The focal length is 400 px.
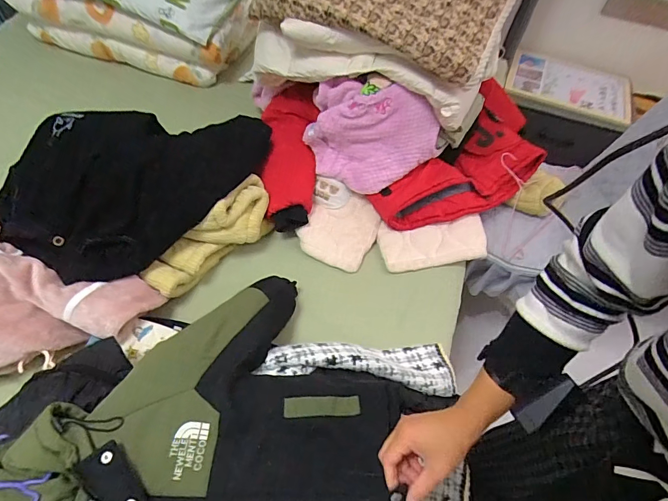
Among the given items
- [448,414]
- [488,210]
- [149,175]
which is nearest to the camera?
[448,414]

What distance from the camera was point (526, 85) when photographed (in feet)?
4.786

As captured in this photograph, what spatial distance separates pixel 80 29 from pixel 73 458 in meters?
1.276

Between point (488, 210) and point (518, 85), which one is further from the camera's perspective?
point (518, 85)

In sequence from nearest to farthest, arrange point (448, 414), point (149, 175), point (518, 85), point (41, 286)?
point (448, 414), point (41, 286), point (149, 175), point (518, 85)

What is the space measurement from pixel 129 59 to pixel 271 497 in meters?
1.320

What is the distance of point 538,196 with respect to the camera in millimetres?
1059

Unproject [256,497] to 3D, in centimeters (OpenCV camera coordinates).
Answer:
(-9.7, 31.1, 50.0)

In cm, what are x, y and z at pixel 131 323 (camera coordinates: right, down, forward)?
(-37.3, 13.5, 73.0)

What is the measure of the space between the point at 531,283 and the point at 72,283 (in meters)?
1.047

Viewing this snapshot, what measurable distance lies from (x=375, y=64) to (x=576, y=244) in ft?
2.016

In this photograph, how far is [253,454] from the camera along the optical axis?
0.534m

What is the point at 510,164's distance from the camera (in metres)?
1.055

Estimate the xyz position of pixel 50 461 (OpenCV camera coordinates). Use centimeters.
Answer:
(-35.6, 26.6, 49.8)

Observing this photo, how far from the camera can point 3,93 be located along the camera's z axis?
1241 millimetres

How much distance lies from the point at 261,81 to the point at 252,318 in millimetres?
670

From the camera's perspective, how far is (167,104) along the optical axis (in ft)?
4.418

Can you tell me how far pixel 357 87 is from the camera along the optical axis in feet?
2.820

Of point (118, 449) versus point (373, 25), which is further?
point (373, 25)

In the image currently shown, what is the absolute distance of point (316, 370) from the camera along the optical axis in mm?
702

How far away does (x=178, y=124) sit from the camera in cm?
141.3

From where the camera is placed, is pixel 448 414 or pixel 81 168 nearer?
pixel 448 414

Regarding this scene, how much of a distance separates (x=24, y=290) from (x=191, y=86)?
2.670ft
